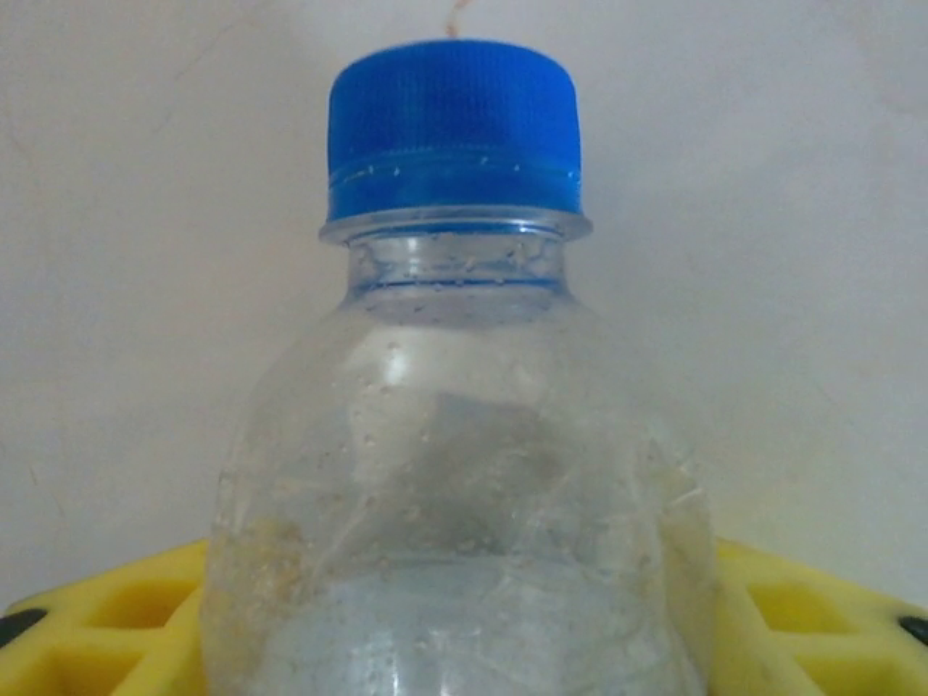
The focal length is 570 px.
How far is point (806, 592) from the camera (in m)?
0.070
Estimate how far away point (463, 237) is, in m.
0.075
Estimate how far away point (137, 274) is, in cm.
12.7
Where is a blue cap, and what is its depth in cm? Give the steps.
Pixel: (450, 122)
Edges: (449, 39), (455, 204)
Span in the image = sqrt((455 - 449)^2 + (204 - 39)^2) = 165 px
Real span: about 2.1 cm
Depth = focal length * real span / span in the image = 570 * 2.1 / 165 = 7.3 cm
